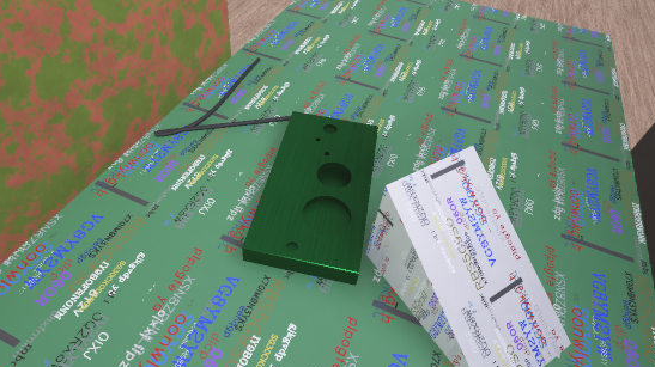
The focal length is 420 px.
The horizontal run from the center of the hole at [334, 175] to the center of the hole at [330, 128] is 77 millimetres.
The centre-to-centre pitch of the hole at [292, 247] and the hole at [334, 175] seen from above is 104 millimetres.
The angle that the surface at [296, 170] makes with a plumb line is 90°.
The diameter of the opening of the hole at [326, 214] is 50 millimetres.
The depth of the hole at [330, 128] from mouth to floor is 5 millimetres.
